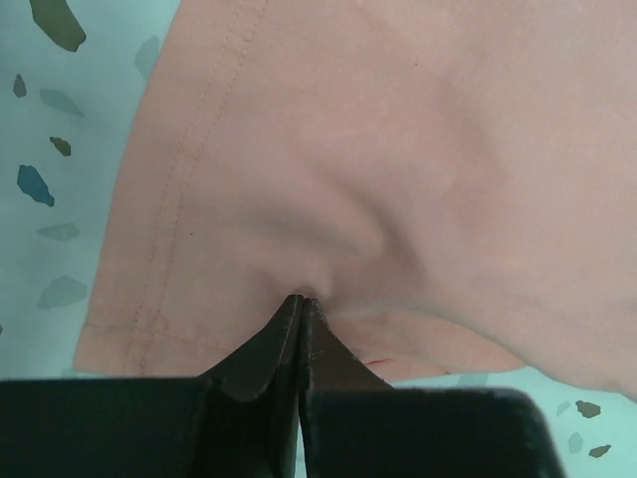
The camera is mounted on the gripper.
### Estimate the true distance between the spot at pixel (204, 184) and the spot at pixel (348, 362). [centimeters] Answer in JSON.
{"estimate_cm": 8.5}

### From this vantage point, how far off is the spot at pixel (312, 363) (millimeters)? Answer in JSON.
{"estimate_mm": 84}

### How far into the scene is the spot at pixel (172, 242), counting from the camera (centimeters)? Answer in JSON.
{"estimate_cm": 14.3}

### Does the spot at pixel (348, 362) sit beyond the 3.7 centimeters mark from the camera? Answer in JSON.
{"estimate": true}

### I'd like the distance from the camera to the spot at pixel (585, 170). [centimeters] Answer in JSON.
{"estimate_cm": 14.3}

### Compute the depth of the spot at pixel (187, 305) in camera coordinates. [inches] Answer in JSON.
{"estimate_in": 5.9}

